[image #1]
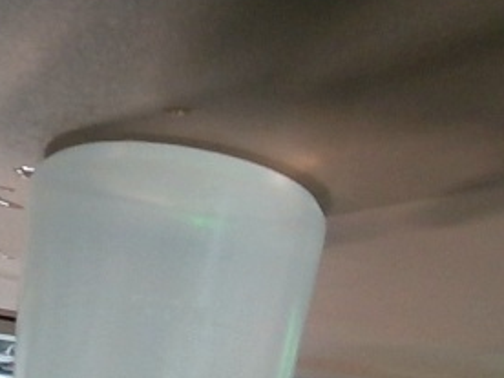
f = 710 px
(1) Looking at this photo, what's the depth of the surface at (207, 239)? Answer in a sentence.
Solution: From the look of it, the surface at (207, 239) is 5.5 in from the camera.
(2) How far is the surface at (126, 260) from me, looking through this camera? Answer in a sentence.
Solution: Seen from the camera, the surface at (126, 260) lies at a depth of 5.5 in.
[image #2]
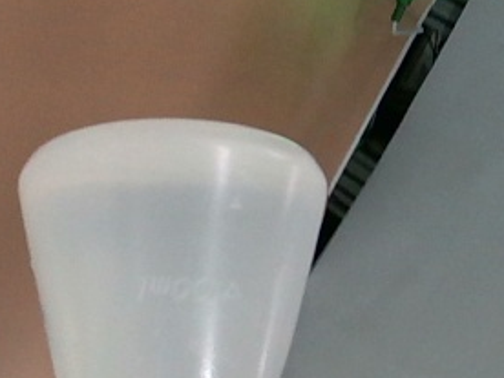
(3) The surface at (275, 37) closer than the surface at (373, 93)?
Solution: Yes.
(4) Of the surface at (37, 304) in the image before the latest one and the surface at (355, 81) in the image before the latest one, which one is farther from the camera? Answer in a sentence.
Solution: Between the surface at (355, 81) in the image before the latest one and the surface at (37, 304) in the image before the latest one, the greater distance from the camera belongs to the surface at (37, 304) in the image before the latest one.
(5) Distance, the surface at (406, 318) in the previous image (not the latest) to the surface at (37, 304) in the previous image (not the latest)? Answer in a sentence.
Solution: The surface at (37, 304) in the previous image (not the latest) lies at a distance from the surface at (406, 318) in the previous image (not the latest) of about 9.4 in.
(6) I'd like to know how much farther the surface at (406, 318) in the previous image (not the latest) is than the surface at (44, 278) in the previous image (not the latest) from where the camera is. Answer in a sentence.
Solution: Taking the surface at (44, 278) in the previous image (not the latest) as the reference, the surface at (406, 318) in the previous image (not the latest) is farther away by 8.0 in.
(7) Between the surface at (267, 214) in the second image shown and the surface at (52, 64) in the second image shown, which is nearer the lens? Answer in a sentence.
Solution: Looking at the surface at (52, 64) in the second image shown and the surface at (267, 214) in the second image shown, the camera sits closer to the surface at (267, 214) in the second image shown.
